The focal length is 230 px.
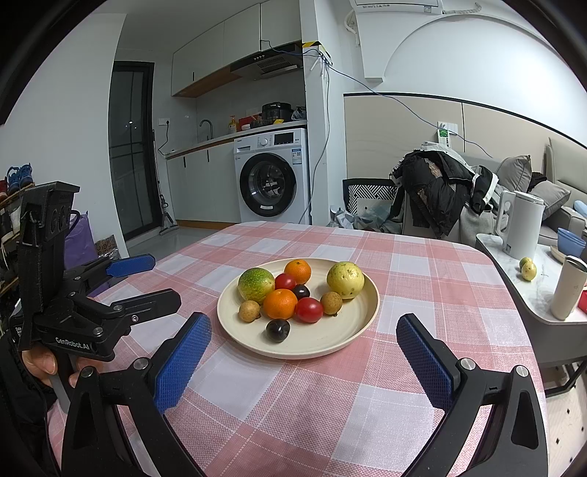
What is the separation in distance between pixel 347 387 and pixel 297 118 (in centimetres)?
186.4

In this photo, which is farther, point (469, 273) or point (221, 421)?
point (469, 273)

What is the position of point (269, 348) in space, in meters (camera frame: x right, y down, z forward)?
(-0.036, 0.099, 0.221)

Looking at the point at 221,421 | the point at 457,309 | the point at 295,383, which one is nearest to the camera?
the point at 221,421

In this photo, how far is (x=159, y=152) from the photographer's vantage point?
2.040 meters

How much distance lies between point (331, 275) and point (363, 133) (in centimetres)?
187.3

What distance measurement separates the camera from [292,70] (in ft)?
5.362

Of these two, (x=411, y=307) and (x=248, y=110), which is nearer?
(x=411, y=307)

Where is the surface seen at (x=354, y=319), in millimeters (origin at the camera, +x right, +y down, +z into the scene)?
(60, 77, 256)

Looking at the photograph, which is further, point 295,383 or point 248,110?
point 248,110

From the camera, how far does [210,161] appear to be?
1923 millimetres

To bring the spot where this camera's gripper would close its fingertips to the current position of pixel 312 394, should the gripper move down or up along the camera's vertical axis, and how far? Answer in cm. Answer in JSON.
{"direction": "down", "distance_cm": 8.7}

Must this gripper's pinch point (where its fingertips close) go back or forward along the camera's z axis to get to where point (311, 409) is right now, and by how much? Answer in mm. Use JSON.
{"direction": "forward", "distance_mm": 27}

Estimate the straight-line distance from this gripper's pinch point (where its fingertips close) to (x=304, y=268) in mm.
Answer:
197

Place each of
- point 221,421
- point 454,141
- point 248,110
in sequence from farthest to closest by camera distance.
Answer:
point 248,110 > point 454,141 > point 221,421

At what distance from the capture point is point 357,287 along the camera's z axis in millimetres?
271

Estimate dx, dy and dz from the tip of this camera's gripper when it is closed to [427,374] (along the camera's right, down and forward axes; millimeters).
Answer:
(48, 11, -59)

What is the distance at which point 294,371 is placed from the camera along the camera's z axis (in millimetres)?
196

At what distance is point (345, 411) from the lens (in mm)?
152

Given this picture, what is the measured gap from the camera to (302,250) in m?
0.461

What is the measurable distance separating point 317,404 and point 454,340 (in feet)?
0.555

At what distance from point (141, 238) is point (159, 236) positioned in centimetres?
22.4

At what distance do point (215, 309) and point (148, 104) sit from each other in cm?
281.7

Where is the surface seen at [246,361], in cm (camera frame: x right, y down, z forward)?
(-5.9, 11.1, 20.9)

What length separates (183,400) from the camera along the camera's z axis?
15.6 centimetres

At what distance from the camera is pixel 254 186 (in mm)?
1731

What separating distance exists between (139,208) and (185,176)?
0.653 m
